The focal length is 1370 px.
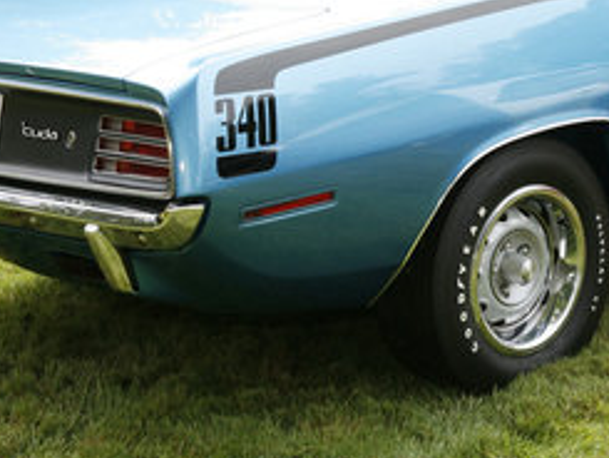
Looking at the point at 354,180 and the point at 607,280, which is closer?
the point at 354,180

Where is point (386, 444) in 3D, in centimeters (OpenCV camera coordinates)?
(20, 53, 343)

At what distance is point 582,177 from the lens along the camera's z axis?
146 inches

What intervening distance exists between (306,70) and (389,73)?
219 millimetres

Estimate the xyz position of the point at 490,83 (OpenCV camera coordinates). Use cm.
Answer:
(47, -37, 344)

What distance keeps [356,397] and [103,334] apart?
3.15 ft

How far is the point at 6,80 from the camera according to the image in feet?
11.1

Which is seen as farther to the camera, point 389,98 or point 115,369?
point 115,369

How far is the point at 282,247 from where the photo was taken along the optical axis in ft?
10.5

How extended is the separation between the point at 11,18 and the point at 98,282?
76cm

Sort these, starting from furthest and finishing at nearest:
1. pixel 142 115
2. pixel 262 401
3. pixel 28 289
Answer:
pixel 28 289, pixel 262 401, pixel 142 115

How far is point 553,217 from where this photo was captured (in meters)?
3.77

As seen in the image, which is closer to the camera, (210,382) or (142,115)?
(142,115)

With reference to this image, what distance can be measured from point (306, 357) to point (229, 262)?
0.95 meters

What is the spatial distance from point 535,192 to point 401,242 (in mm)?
469

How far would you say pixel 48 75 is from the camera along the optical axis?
3.27 m

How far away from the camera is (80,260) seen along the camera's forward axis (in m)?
3.43

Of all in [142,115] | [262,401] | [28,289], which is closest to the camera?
[142,115]

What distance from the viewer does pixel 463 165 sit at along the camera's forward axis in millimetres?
3392

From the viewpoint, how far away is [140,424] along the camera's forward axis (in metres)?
3.66

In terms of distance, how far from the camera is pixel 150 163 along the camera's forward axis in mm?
3151

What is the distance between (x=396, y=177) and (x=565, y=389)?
817 mm

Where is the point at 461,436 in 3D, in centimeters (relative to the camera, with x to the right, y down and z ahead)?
(39, 52, 342)
